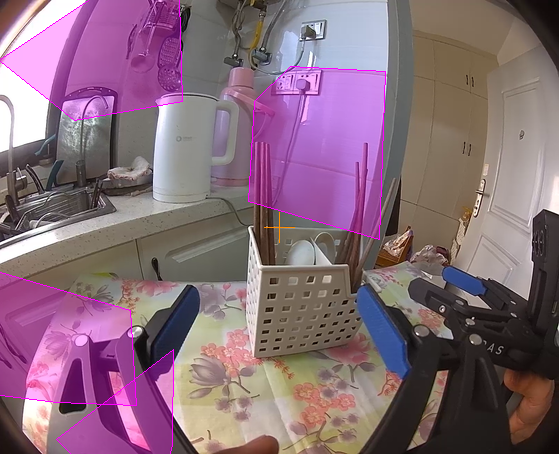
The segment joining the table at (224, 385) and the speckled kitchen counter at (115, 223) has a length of 32 cm.
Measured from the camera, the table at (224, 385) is 19 cm away.
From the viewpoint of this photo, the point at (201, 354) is 22 cm away.
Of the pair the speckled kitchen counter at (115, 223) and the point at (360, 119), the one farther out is the point at (360, 119).
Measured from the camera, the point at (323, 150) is 58 cm away.
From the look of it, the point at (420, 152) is 174 cm from the camera.
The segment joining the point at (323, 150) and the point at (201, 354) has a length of 57 cm.
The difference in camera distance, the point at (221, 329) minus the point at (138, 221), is -7 cm.
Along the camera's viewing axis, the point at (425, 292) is 13 cm out.
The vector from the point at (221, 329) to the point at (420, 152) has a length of 231 cm.
